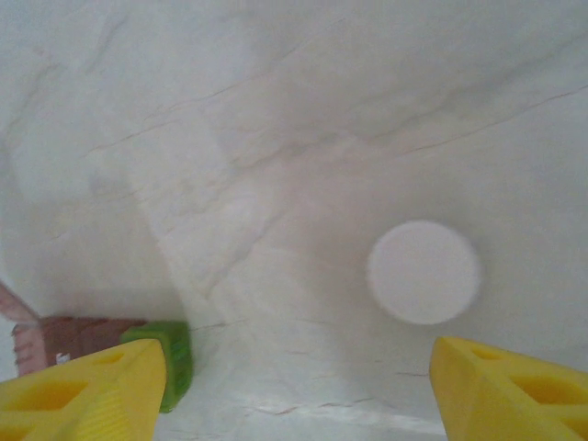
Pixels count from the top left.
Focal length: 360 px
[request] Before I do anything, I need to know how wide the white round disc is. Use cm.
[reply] 4.5 centimeters.
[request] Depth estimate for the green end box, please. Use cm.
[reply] 17.9 centimeters.
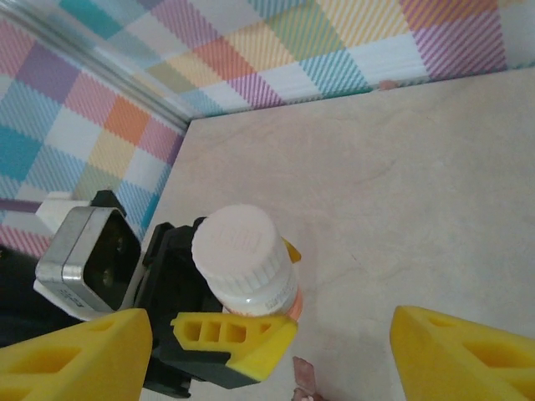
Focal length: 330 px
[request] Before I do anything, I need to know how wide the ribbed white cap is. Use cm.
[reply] 3.9 centimeters.
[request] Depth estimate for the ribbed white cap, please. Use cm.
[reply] 14.5 centimeters.
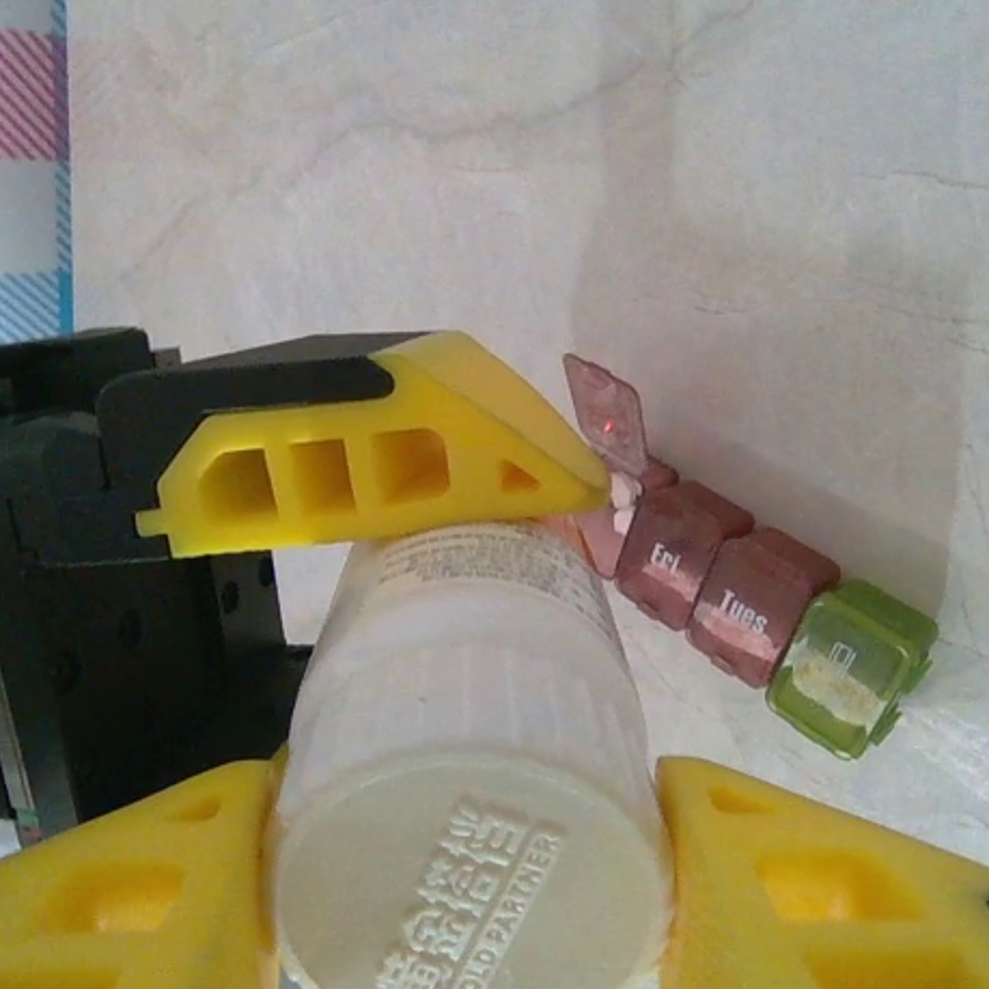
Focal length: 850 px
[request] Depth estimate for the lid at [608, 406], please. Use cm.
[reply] 24.5 centimeters.
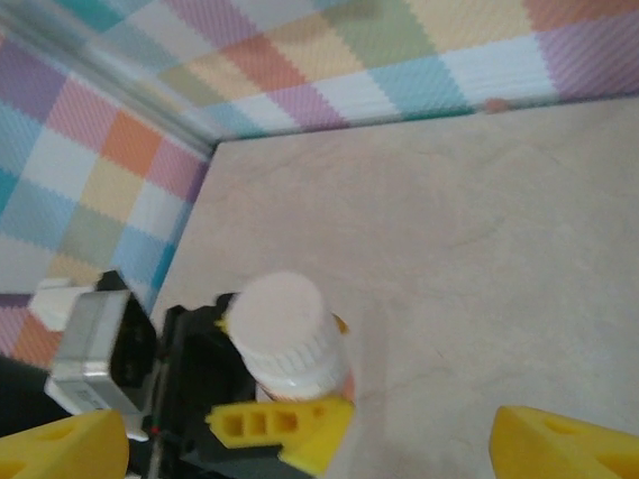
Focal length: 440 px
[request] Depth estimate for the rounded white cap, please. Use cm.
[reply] 17.0 centimeters.
